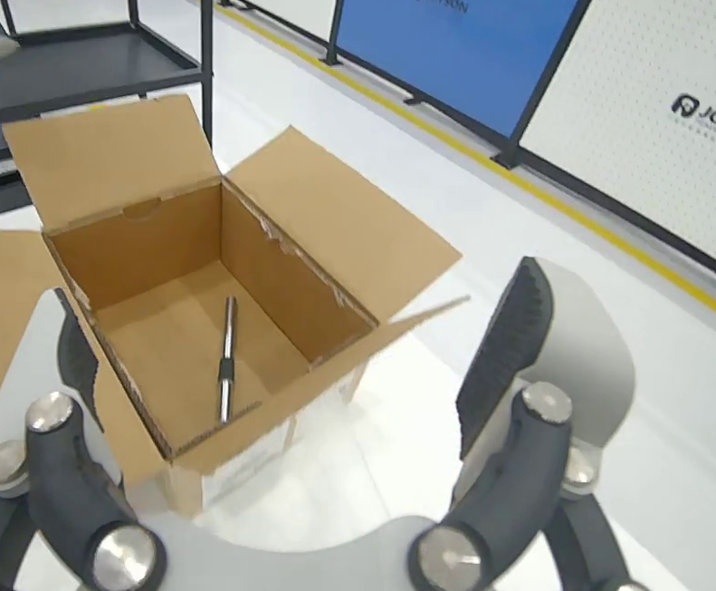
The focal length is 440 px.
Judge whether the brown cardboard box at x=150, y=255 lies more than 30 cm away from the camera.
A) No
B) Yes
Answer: B)
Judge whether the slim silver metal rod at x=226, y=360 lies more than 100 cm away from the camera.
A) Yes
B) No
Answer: B)
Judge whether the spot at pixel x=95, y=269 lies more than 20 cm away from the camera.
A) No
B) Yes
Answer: B)
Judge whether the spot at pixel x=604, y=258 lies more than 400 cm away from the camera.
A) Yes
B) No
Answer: B)
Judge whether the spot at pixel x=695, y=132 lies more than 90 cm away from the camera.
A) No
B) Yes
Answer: B)
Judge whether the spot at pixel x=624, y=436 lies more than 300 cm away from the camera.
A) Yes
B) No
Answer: B)
